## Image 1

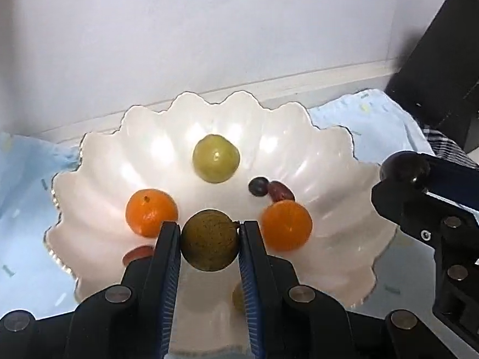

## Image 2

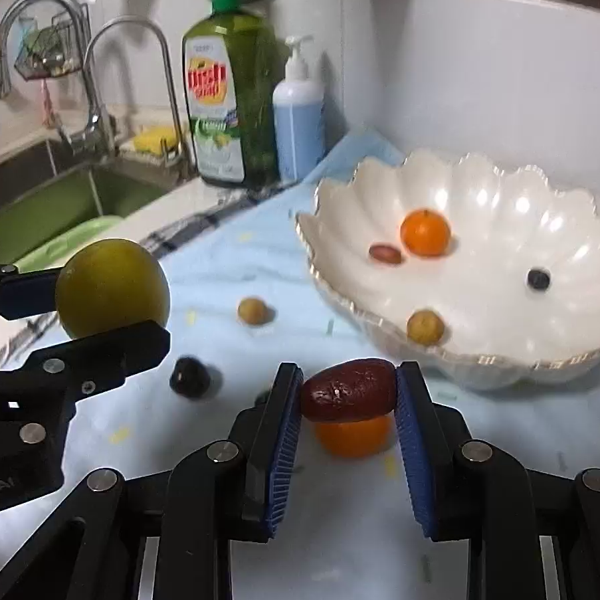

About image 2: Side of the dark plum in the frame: left.
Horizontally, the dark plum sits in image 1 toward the right.
